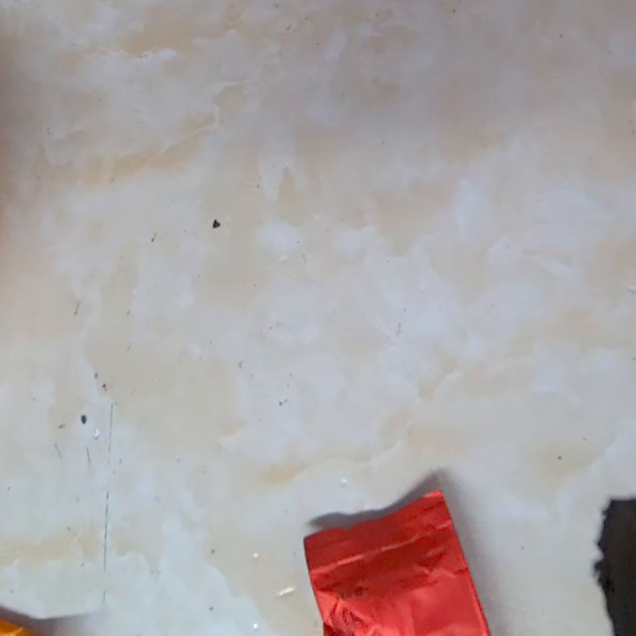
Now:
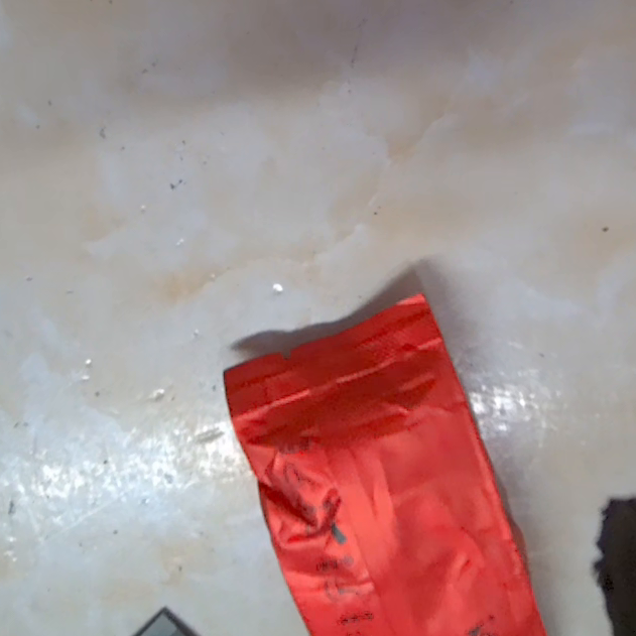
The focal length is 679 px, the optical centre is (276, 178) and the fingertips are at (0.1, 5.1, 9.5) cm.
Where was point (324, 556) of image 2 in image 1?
out of view
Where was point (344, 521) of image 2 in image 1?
out of view
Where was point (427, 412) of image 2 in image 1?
[442, 574]
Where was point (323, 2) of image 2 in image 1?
[381, 297]
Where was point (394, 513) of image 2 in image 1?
out of view
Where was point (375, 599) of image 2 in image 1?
out of view
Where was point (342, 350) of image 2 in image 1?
[386, 527]
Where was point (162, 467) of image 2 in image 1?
[251, 616]
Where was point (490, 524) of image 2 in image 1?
out of view
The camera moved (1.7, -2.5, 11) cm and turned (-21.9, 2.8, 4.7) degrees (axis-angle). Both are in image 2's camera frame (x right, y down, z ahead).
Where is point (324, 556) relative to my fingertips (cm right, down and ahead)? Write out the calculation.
In image 1: out of view, so can't triangulate
Estimated depth ~ 16.2 cm
Right of the camera ~ 1.1 cm
Down from the camera ~ 8.4 cm
From the fingertips = (right, down, depth) - fingertips = (1.1, 8.4, 16.2) - (0.1, 5.1, 9.5) = (1.0, 3.3, 6.7) cm
Between the fingers? no
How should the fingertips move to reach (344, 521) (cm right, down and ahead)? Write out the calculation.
In image 1: out of view, so can't triangulate
Estimated depth ~ 16.0 cm
Right of the camera ~ 1.6 cm
Down from the camera ~ 7.6 cm
From the fingertips = (right, down, depth) - fingertips = (1.6, 7.6, 16.0) - (0.1, 5.1, 9.5) = (1.5, 2.5, 6.5) cm
Between the fingers? no
